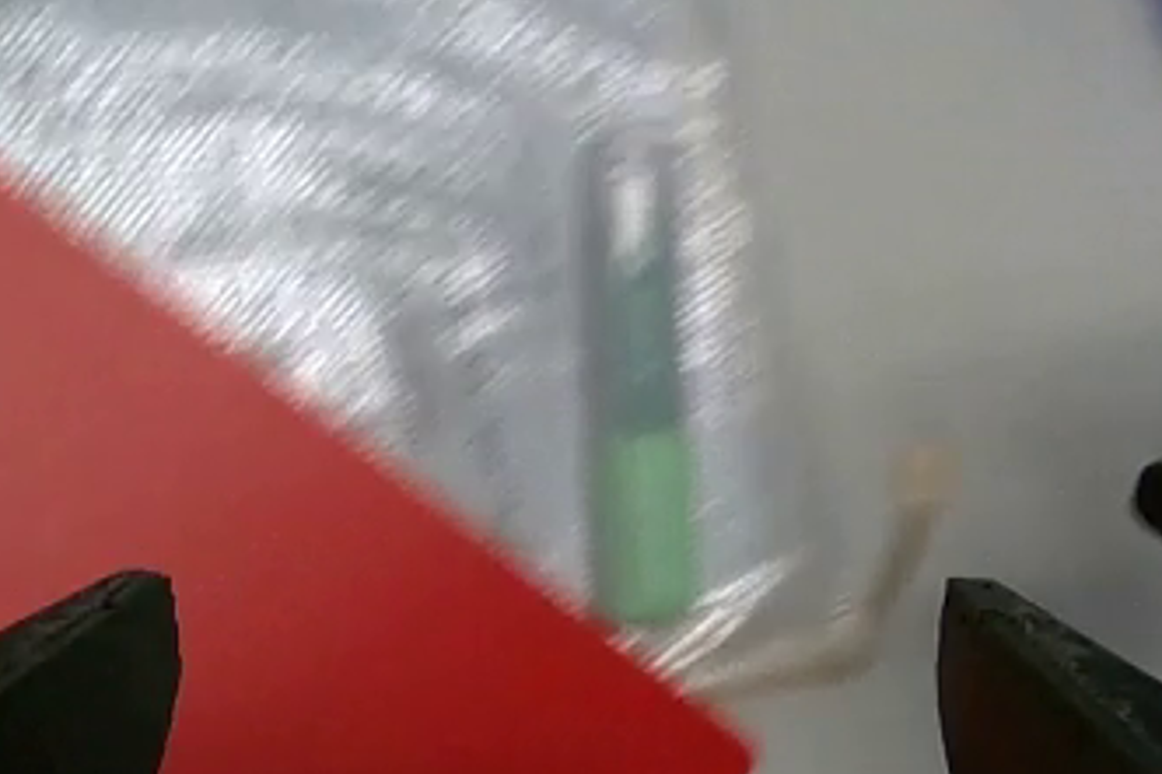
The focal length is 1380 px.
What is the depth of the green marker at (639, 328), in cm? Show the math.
True size ≈ 12.2 cm
Edge pixels: (635, 137), (647, 624)
Apparent size = √((647 − 635)² + (624 − 137)²) = 487 px
Depth = focal length × true size ÷ apparent size = 1380 × 12.2 ÷ 487 = 34.6 cm
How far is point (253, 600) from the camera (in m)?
0.309
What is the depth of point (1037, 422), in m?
0.390
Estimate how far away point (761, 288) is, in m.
0.359
